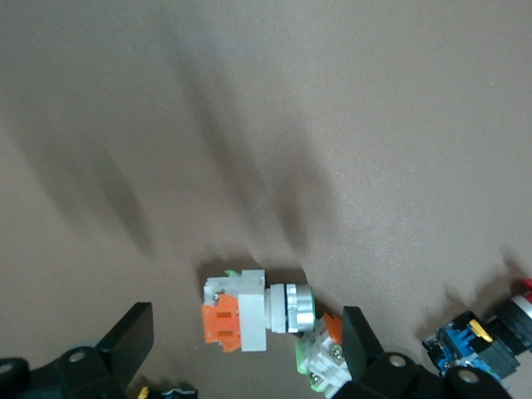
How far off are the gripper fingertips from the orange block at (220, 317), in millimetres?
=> About 19 millimetres straight-line.
